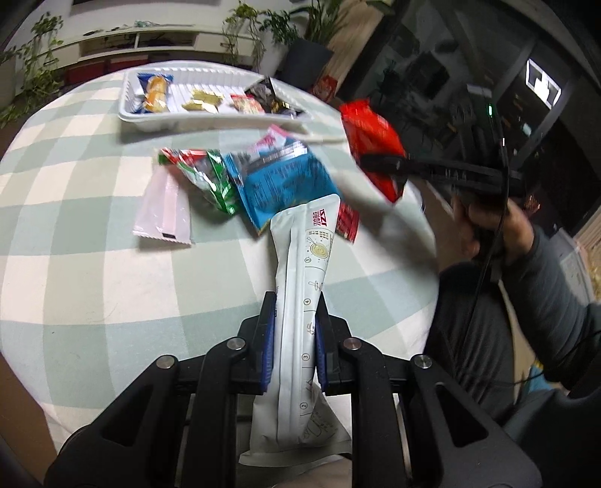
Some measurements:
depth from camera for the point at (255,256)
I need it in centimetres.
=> Its depth is about 17.4 cm.
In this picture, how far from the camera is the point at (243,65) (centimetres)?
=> The camera is 159.1 cm from the point at (243,65).
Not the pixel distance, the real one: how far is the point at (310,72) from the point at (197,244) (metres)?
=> Straight line: 2.425 m.
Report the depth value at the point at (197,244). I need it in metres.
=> Close to 0.159 m.
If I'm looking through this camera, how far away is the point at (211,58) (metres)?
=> About 1.439 m from the camera.
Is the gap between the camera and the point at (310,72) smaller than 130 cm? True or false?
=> false
